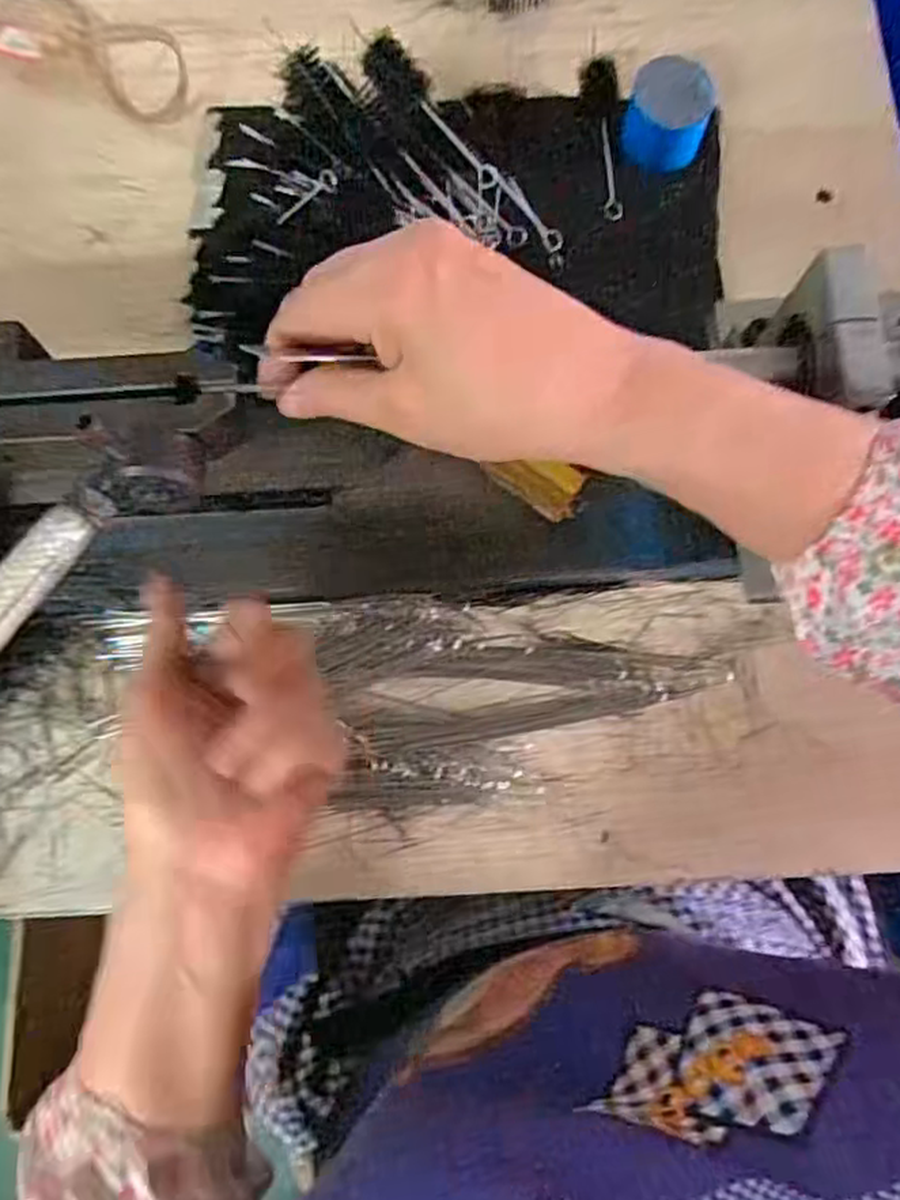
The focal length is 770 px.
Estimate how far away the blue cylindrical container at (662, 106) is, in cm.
46.6
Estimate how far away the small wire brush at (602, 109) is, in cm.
47.5
